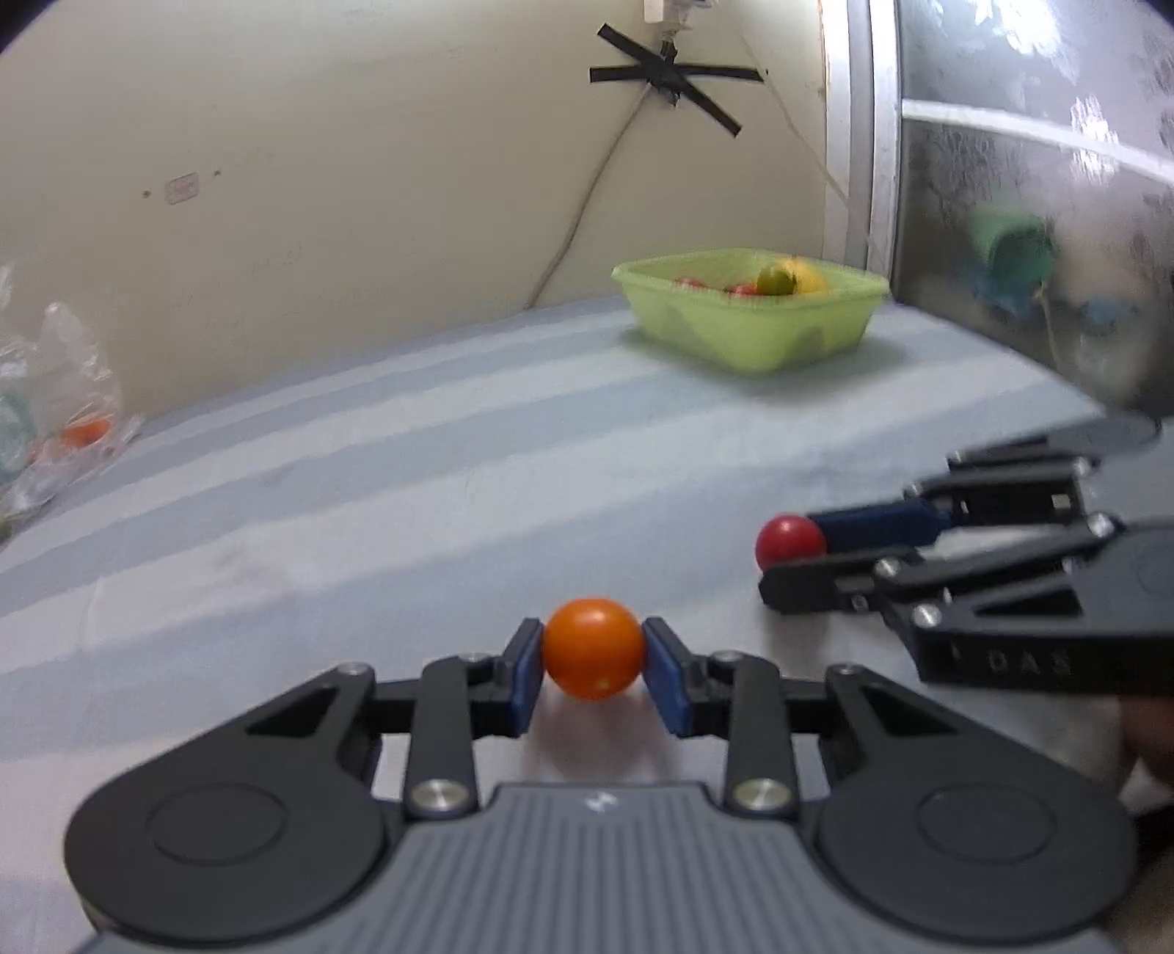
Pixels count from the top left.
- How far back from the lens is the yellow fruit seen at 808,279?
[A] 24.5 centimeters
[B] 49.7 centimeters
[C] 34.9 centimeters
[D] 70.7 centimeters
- [C] 34.9 centimeters
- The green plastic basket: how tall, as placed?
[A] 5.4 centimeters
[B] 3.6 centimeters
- [A] 5.4 centimeters
